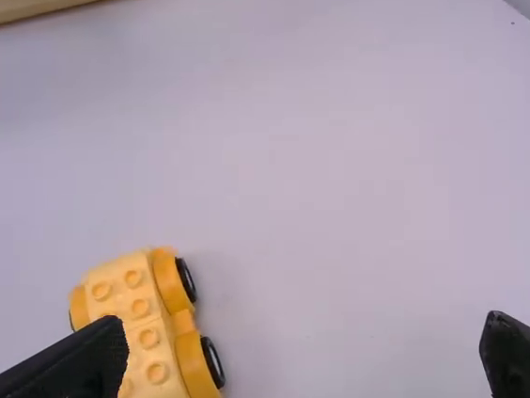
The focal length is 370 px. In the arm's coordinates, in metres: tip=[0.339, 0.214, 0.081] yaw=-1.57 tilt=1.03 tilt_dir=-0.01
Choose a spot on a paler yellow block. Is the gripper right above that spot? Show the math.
Paler yellow block: at (174, 378)
Going straight down, the gripper lands at: (297, 388)
Offset right in the picture ≈ -0.054 m
Offset up in the picture ≈ -0.001 m
Picture right, in the arm's axes = (cos(yaw), sin(yaw)) = (cos(-1.57), sin(-1.57)) = (0.001, -1.000)
Picture up, in the arm's axes = (-sin(yaw), cos(yaw)) = (1.000, 0.001)
Move = offset right · picture right + offset up · picture up = -0.054 · (0.001, -1.000) + (-0.001) · (1.000, 0.001) = (-0.001, 0.054) m
New position = tip + move = (0.339, 0.214) + (-0.001, 0.054) = (0.338, 0.268) m
Length of the move = √((-0.001)² + 0.054²) = 0.054 m
Lined up (within 0.02 m)? 0.054 ≥ 0.02, so no
